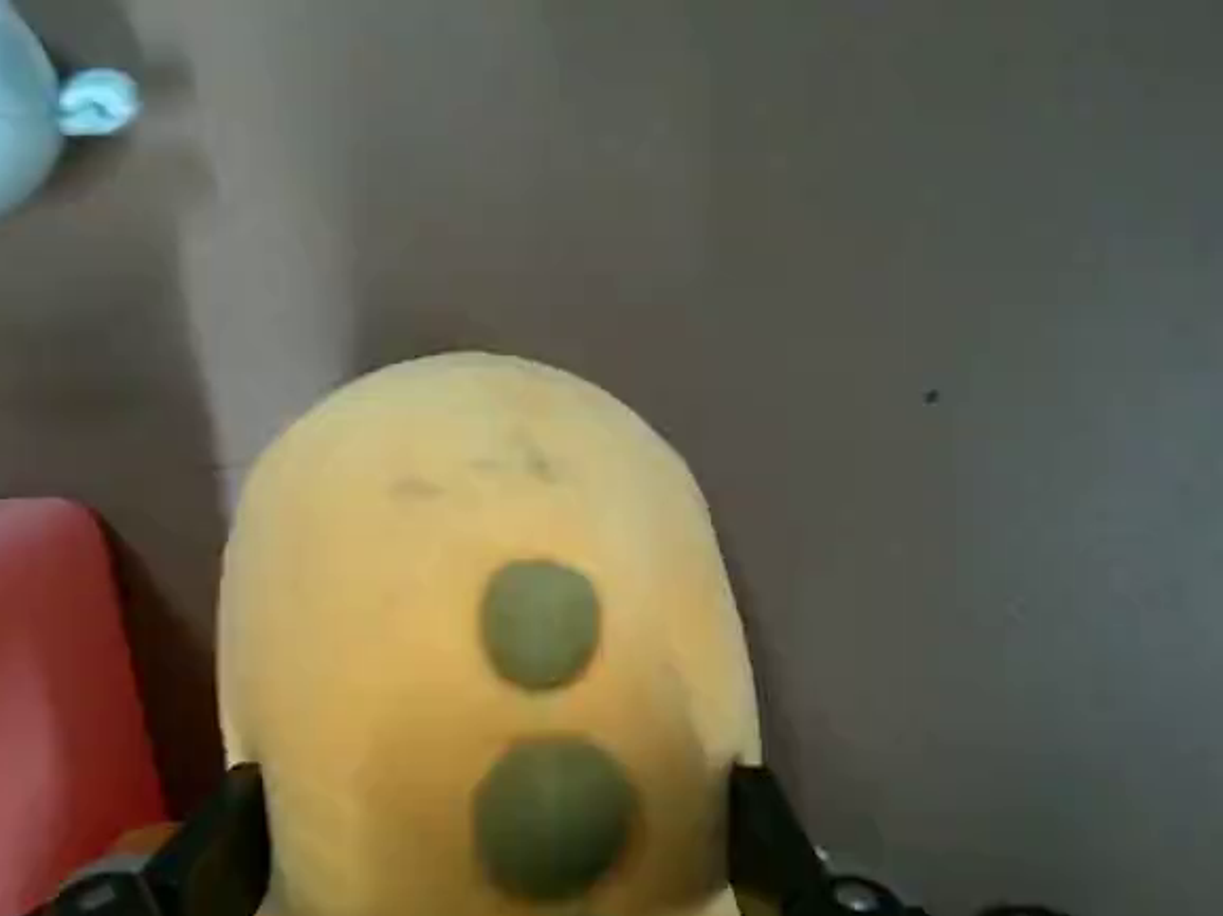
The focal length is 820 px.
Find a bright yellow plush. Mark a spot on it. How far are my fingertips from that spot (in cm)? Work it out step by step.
Where the fingertips would meet: at (510, 786), depth ≈ 15.6 cm
Bright yellow plush: at (487, 675), depth ≈ 12.7 cm
Ahead = object depth - fingertip depth = 12.7 - 15.6 = -2.9 cm
Right of the fingertips ≈ -0.2 cm
Down from the fingertips ≈ -2.6 cm
Total distance = √(ahead² + right² + down²) = √((-2.9)² + (-0.2)² + (-2.6)²) = 3.9 cm
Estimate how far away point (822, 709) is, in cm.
23.7
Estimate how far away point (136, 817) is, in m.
0.224
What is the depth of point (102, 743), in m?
0.210
